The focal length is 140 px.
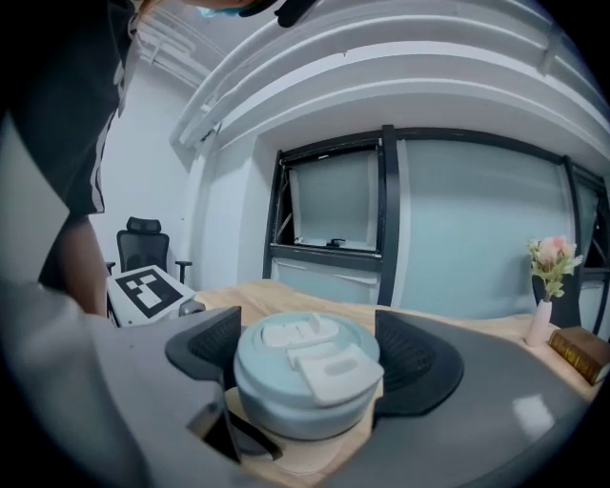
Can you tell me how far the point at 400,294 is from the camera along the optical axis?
30.67 inches

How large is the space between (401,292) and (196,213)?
193.2cm

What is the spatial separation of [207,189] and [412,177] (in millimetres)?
1890

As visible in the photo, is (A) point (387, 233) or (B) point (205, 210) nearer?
(A) point (387, 233)

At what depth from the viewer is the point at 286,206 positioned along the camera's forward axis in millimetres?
1328

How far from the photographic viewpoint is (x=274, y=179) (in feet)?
3.996

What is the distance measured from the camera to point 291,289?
27.41 inches

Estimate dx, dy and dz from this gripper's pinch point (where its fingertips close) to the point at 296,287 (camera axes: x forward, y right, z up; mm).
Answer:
(1043, -75, -331)

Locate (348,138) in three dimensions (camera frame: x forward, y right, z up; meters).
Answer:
(0.922, 0.311, 0.767)

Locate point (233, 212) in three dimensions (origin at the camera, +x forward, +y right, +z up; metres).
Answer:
(1.056, -0.586, 0.229)

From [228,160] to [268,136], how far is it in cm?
52.2

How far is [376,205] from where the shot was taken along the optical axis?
3.321ft

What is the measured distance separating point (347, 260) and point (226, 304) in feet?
2.363

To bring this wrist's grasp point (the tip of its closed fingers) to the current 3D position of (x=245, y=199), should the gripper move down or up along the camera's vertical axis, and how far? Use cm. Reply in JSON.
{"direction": "up", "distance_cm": 36.0}

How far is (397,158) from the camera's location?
2.383 ft

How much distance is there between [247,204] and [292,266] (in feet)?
1.989

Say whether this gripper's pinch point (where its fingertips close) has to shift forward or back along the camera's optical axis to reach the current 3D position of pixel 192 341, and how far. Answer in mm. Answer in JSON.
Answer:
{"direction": "back", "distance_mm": 65}

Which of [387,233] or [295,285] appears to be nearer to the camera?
[387,233]

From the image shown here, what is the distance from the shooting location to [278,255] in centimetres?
119.1

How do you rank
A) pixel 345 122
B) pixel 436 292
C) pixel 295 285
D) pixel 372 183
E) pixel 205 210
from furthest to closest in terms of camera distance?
pixel 205 210
pixel 295 285
pixel 372 183
pixel 345 122
pixel 436 292

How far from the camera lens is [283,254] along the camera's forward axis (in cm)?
116.5

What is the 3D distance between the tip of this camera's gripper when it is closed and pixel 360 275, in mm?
875

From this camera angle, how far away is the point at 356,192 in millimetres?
1077

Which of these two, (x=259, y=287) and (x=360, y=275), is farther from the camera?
(x=360, y=275)

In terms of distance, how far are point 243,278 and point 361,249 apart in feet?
3.185

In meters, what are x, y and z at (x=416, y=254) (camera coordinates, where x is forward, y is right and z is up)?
(0.753, 0.675, -0.081)

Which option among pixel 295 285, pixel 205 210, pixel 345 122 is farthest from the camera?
pixel 205 210
